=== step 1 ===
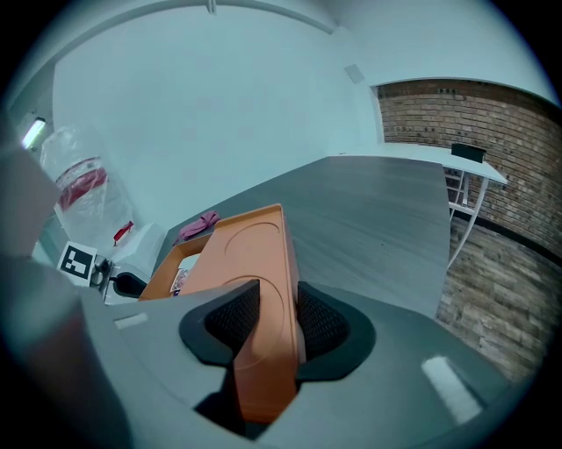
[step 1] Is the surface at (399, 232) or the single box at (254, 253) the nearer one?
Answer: The single box at (254, 253).
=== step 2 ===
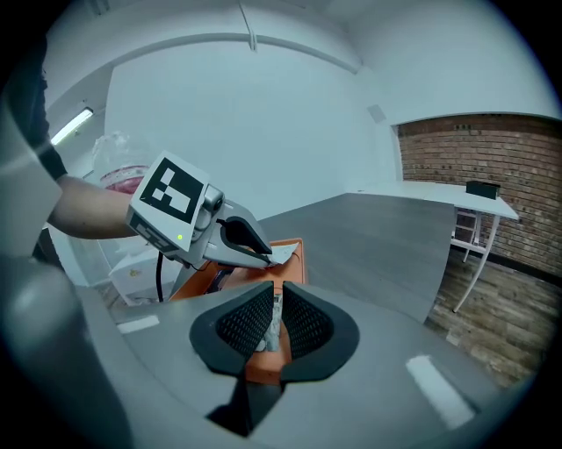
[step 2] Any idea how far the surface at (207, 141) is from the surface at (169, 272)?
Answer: 0.625 m.
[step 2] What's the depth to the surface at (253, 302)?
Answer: 0.078 m.
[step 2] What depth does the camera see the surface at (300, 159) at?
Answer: 0.815 m.
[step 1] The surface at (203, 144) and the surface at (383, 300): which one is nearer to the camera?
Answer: The surface at (383, 300).
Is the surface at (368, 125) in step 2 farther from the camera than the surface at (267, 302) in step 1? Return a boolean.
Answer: True
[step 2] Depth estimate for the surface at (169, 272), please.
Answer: 0.340 m.
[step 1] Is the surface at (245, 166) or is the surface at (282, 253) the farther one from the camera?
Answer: The surface at (245, 166).
